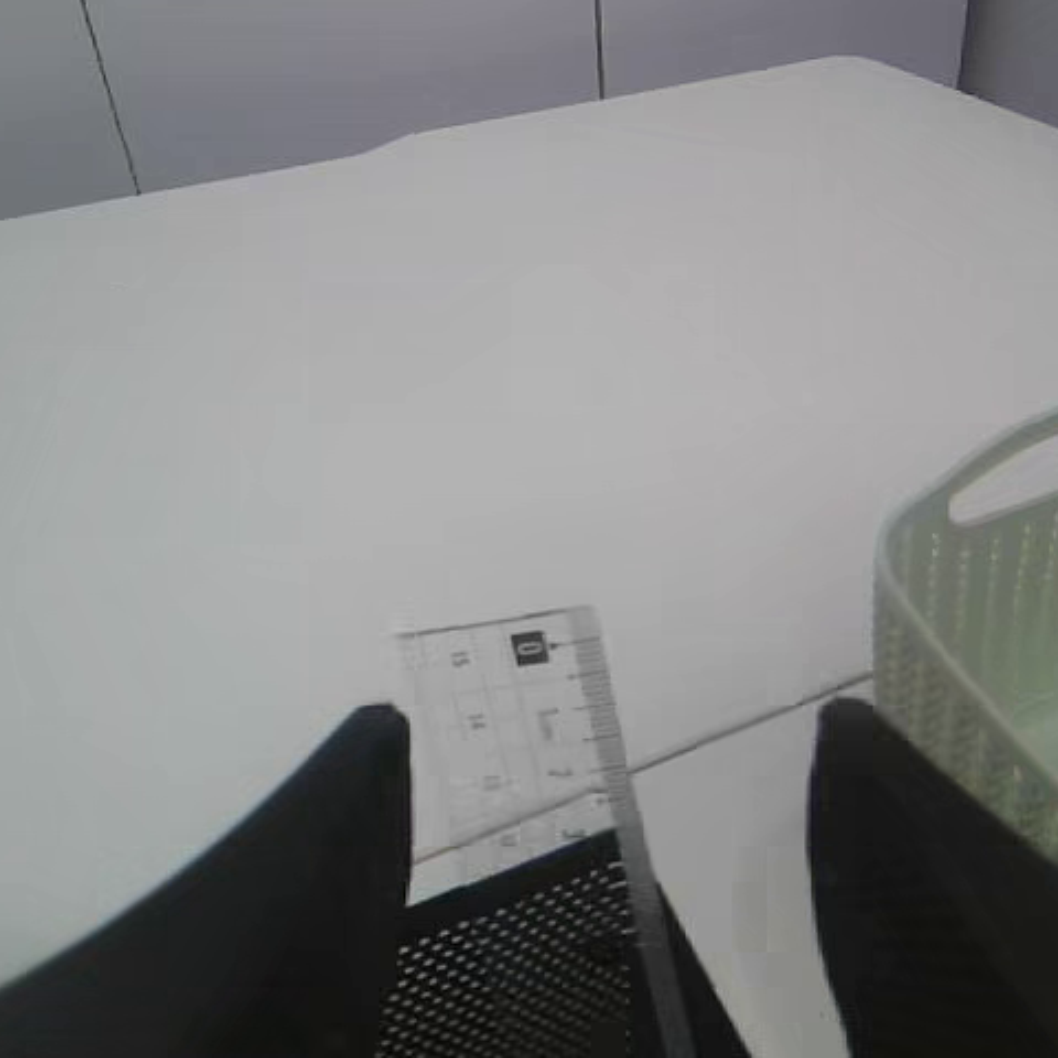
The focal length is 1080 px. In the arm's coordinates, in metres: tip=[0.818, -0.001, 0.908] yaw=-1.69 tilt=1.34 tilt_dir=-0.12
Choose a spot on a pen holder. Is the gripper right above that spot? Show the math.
Pen holder: pixel (525, 970)
Where the gripper would land: below the image
Error right in the image ≈ -0.015 m
Error up in the image ≈ 0.021 m
Image right, in the arm's axes = (cos(yaw), sin(yaw)) = (cos(-1.69), sin(-1.69)) = (-0.119, -0.993)
Image up, in the arm's axes = (-sin(yaw), cos(yaw)) = (0.993, -0.119)
Move = error right × image right + error up × image up = -0.015 × (-0.119, -0.993) + 0.021 × (0.993, -0.119) = (0.023, 0.012) m
New position = tip + move = (0.818, -0.001) + (0.023, 0.012) = (0.841, 0.011) m
Length of the move = √(0.023² + 0.012²) = 0.026 m
Lined up (within 0.02 m)? 0.026 ≥ 0.02, so no
